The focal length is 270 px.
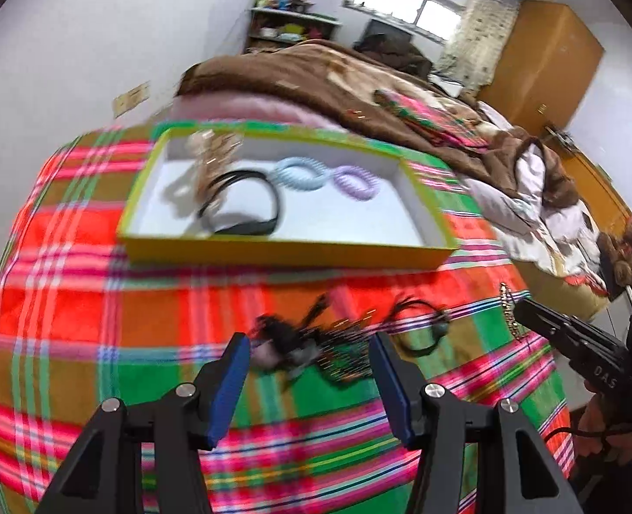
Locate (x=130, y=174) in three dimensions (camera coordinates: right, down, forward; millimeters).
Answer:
(-187, -86, 216)

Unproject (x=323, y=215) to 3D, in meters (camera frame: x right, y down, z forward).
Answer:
(0.007, -0.038, 0.247)

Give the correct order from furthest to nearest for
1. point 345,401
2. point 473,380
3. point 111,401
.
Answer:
1. point 473,380
2. point 345,401
3. point 111,401

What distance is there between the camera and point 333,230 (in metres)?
0.239

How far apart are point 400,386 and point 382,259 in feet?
0.483

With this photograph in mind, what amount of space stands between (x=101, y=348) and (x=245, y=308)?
0.104 m

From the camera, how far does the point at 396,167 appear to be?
31.8 cm

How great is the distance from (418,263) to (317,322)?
0.113 m

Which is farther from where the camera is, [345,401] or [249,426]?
[345,401]

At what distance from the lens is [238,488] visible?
0.331ft

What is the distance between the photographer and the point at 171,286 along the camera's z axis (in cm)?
16.5

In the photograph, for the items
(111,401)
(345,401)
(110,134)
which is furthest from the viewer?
(110,134)

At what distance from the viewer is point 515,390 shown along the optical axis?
0.185 meters

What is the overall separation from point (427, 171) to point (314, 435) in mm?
393

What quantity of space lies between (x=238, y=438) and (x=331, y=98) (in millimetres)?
616

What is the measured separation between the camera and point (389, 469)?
12.4 cm

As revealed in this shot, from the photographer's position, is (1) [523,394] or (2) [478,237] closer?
(1) [523,394]

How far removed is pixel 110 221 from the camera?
17.8 cm

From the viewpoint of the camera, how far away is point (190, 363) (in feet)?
0.458

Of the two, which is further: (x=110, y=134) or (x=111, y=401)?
(x=110, y=134)

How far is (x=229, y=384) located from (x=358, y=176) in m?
0.271

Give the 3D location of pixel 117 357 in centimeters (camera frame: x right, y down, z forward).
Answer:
(-12.2, 6.1, 12.3)

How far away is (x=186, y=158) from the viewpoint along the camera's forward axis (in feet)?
0.824
